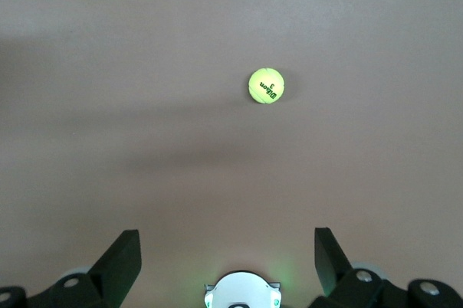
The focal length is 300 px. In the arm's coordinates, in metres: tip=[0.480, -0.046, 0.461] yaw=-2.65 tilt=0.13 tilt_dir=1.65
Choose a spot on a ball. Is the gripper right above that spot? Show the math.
Ball: at (266, 82)
Spot straight below the gripper: (251, 101)
Offset right in the image ≈ 0.030 m
Offset up in the image ≈ 0.045 m
Image right, in the arm's axes = (cos(yaw), sin(yaw)) = (cos(-2.65), sin(-2.65)) = (-0.882, -0.472)
Image up, in the arm's axes = (-sin(yaw), cos(yaw)) = (0.472, -0.882)
Move = offset right × image right + offset up × image up = 0.030 × (-0.882, -0.472) + 0.045 × (0.472, -0.882) = (-0.005, -0.054) m
New position = tip + move = (0.480, -0.046) + (-0.005, -0.054) = (0.475, -0.100) m
Length of the move = √((-0.005)² + (-0.054)²) = 0.054 m
Lined up (within 0.02 m)? 0.054 ≥ 0.02, so no
